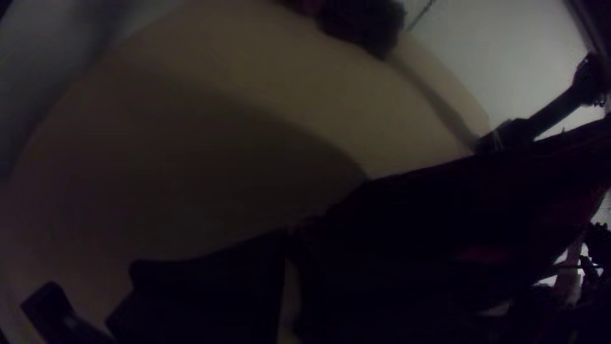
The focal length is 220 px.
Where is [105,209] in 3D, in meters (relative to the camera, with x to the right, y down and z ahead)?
(-0.176, 0.032, 0.153)

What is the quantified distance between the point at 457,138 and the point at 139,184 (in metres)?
0.502

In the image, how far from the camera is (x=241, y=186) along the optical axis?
19.9cm

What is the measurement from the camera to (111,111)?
0.183 m

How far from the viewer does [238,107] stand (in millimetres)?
226

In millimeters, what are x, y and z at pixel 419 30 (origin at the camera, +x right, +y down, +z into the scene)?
(716, -803, 857)

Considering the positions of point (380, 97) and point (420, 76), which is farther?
point (420, 76)

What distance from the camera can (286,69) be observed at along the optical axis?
26.4 centimetres

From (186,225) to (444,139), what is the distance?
40.7 cm

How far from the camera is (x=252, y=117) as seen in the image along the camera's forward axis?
0.742ft

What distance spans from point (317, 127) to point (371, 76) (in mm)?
157

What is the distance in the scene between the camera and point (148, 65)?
8.41 inches

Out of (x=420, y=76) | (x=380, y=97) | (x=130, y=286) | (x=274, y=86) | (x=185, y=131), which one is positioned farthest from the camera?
(x=420, y=76)

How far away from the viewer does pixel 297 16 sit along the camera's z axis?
12.70 inches

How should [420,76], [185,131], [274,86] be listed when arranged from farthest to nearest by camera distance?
1. [420,76]
2. [274,86]
3. [185,131]

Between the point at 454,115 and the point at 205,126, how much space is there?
470 mm

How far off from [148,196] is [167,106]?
0.101 meters

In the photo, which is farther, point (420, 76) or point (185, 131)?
point (420, 76)

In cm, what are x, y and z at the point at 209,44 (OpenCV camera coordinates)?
(-11.1, -18.0, 24.8)

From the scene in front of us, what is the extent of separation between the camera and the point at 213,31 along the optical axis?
0.259 metres

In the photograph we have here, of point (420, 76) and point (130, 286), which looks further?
point (420, 76)

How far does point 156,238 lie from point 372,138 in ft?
0.867

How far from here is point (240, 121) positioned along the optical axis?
0.726 ft
